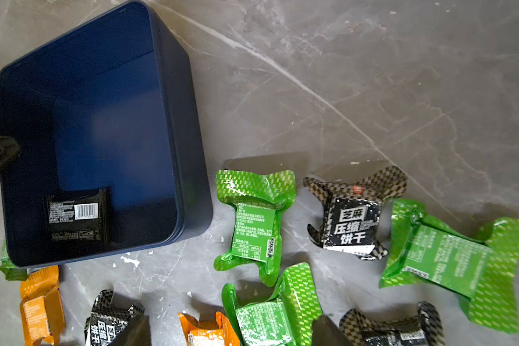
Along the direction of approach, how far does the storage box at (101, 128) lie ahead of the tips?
20.4 centimetres
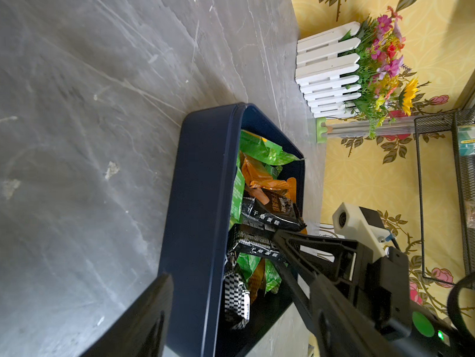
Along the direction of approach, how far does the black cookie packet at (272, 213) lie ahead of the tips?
9.9 centimetres
